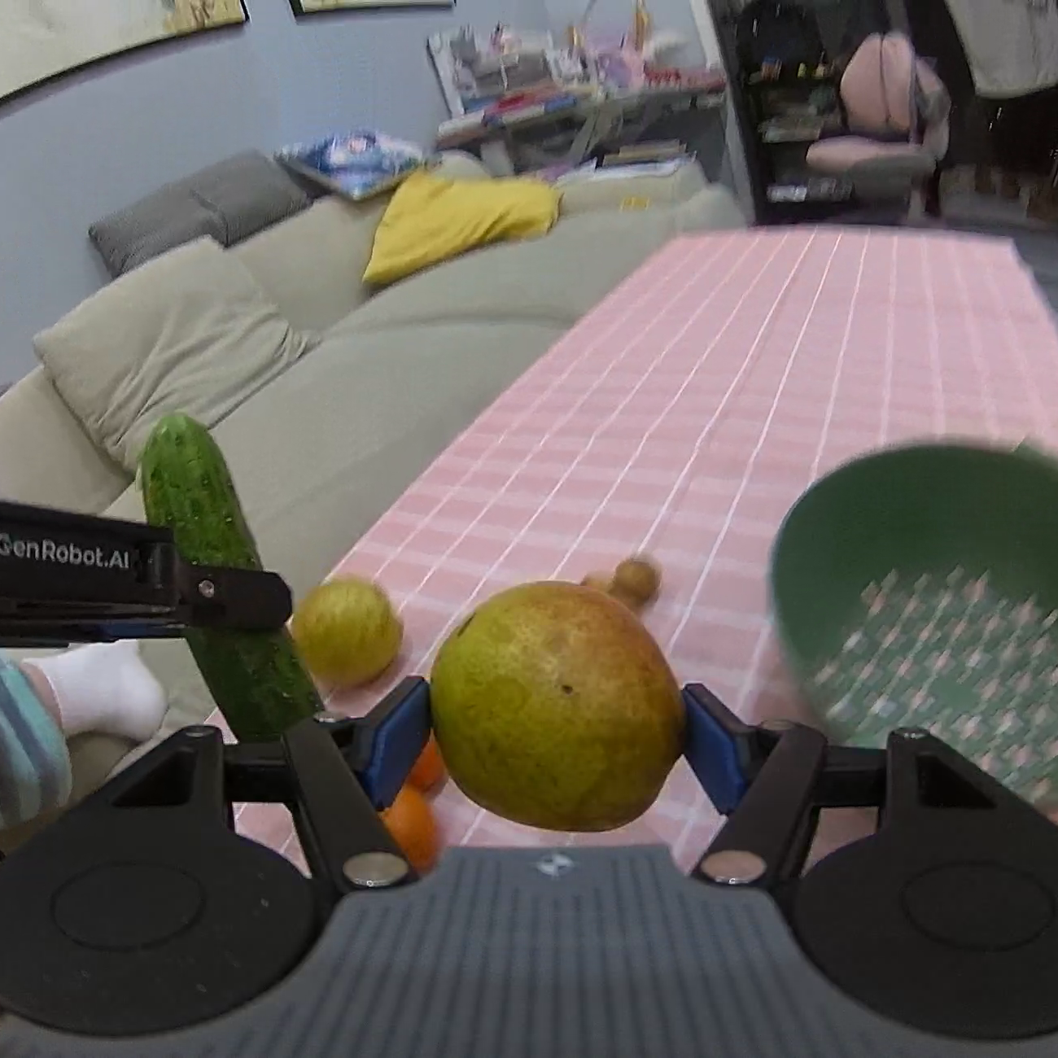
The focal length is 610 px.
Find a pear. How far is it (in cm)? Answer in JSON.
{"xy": [558, 705], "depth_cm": 11.1}
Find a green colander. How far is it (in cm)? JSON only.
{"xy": [981, 627], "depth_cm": 25.5}
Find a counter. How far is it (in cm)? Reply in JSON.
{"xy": [770, 391], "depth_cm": 49.5}
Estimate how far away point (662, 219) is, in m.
1.163
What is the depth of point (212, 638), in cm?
15.5
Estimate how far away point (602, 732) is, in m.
0.110
